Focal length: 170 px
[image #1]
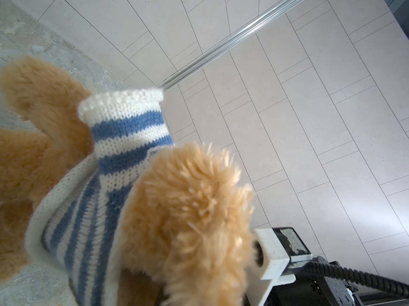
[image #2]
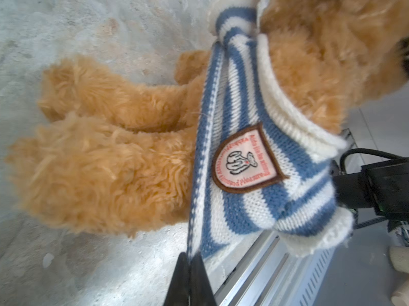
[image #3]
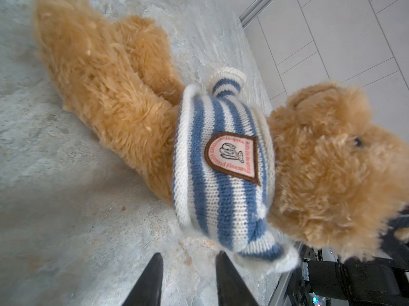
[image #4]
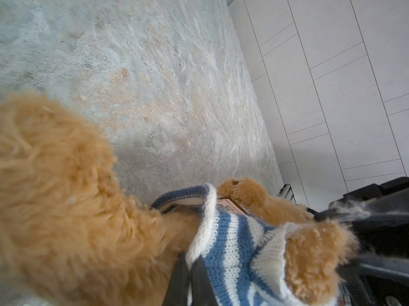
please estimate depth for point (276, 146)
723 mm

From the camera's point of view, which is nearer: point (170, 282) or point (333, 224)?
point (170, 282)

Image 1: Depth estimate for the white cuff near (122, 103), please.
75 mm

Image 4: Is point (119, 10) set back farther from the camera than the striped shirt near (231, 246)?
yes

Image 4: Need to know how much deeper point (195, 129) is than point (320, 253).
224 mm

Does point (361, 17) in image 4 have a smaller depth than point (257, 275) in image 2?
no

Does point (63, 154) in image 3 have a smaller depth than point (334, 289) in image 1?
yes

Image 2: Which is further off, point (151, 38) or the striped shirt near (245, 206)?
point (151, 38)

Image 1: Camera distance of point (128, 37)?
569 mm

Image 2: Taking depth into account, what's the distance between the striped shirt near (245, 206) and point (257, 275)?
204 mm

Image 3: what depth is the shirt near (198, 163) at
94 mm

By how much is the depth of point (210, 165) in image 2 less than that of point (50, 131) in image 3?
36 mm

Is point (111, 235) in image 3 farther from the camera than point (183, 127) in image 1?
no

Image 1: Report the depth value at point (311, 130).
710 mm

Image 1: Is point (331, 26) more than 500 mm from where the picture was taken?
yes

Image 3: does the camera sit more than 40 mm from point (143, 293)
yes

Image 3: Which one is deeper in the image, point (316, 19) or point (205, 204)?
point (316, 19)

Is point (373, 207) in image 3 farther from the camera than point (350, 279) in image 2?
no

